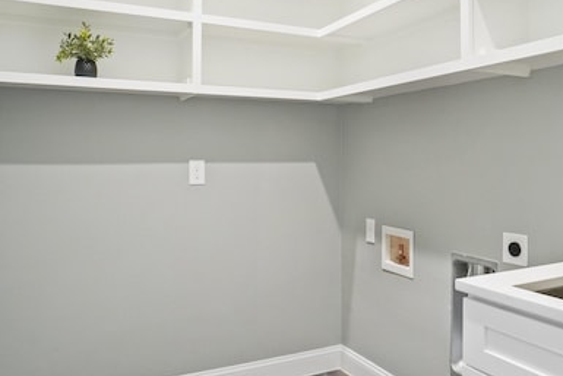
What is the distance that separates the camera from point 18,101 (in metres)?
2.28

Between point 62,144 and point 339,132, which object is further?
point 339,132

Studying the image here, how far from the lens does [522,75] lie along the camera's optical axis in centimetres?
169

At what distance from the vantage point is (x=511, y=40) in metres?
1.68

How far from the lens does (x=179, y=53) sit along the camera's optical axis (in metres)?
2.54

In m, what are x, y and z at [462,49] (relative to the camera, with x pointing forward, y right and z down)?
(1.60, 0.58, -0.44)

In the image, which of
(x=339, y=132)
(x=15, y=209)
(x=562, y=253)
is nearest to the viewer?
(x=562, y=253)

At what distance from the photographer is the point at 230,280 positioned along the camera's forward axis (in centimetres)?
272

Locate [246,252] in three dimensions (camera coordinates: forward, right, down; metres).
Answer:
(2.74, -0.17, 0.33)

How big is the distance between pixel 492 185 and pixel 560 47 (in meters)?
0.76

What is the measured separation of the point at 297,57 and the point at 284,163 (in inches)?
22.8

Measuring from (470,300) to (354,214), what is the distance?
150 cm

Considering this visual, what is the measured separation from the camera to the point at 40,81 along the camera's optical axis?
2.07 meters

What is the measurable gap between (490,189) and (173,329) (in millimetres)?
1621

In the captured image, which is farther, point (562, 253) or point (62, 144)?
point (62, 144)

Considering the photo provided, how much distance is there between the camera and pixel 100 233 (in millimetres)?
2462

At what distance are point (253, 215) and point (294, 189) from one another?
27 cm

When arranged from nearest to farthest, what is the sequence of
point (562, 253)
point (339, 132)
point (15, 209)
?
point (562, 253)
point (15, 209)
point (339, 132)

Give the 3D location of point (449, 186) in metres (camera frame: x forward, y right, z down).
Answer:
(2.15, 0.71, -0.01)

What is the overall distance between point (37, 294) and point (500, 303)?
6.39 ft

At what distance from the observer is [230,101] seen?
265 centimetres

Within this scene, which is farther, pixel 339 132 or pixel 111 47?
pixel 339 132

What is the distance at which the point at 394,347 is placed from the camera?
8.31ft
